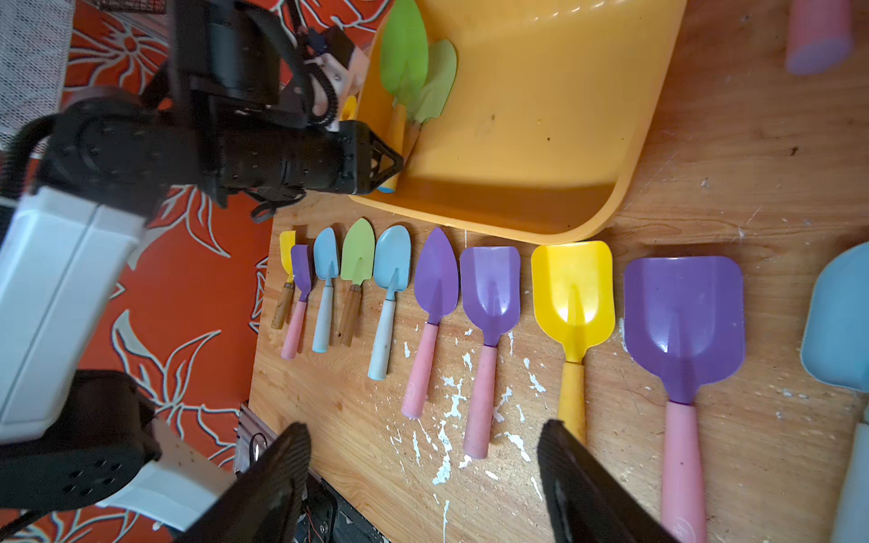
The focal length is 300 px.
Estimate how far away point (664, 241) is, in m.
0.248
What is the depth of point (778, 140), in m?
0.214
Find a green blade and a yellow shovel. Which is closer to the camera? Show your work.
Green blade: pixel (403, 50), depth ≈ 40.7 cm
Yellow shovel: pixel (571, 270), depth ≈ 27.9 cm
Depths: 27.9 < 40.7
Closer: yellow shovel
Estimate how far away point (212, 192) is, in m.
0.251
